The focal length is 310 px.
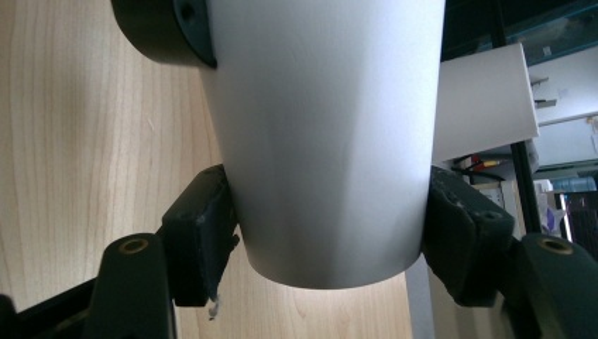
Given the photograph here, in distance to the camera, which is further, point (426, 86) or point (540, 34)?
point (540, 34)

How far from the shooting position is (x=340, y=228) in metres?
0.07

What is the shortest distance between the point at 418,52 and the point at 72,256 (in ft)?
0.61

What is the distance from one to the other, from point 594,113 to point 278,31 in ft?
15.57

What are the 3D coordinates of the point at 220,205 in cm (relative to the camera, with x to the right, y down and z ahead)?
(-2.0, 0.9, 7.9)

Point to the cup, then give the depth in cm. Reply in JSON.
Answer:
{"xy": [325, 141], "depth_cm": 6.6}

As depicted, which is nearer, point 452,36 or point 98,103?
point 98,103

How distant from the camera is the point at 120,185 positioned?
0.18m

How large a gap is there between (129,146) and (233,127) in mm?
150

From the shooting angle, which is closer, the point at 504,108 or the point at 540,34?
the point at 504,108

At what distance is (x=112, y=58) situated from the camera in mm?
192

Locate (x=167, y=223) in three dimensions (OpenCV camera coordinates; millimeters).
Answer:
(-29, 12, 67)

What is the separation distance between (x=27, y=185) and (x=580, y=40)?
6.590 ft

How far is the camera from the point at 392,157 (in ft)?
0.23

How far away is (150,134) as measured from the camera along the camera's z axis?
0.20 meters

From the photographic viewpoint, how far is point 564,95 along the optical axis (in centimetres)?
358.4

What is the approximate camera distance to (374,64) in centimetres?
6.1

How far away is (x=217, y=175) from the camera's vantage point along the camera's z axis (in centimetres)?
8.8
